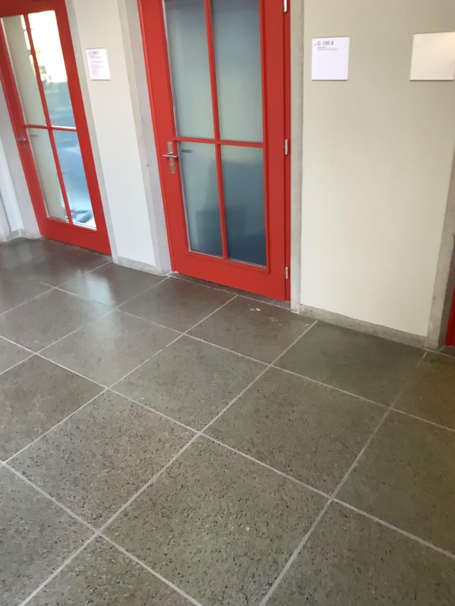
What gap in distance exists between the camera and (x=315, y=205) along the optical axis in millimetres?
3145

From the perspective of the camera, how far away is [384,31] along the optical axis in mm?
2506

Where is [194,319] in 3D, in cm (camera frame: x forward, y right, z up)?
(356, -24, -13)

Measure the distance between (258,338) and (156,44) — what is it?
6.77 ft

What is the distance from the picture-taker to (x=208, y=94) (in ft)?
14.4

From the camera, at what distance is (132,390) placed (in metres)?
2.90

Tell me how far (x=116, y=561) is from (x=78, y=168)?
340 centimetres

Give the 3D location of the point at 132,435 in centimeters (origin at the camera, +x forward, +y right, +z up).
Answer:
(258, -49, -68)

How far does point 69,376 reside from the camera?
120 inches

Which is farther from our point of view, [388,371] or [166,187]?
[166,187]

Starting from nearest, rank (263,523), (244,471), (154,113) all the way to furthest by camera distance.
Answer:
1. (263,523)
2. (244,471)
3. (154,113)

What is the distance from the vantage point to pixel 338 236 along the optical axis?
3.13m

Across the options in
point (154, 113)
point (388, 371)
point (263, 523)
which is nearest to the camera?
point (263, 523)

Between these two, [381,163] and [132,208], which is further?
[132,208]

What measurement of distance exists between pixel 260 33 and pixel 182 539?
2.70m

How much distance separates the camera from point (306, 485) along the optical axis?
224 cm

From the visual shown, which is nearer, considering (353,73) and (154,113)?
(353,73)

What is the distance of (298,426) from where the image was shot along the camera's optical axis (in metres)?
2.57

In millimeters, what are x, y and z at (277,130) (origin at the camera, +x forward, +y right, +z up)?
(3125, 302, 1057)

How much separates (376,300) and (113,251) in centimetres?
242

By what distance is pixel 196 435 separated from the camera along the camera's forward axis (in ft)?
8.37

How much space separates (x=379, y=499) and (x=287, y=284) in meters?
1.75

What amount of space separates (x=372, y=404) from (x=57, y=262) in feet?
10.4
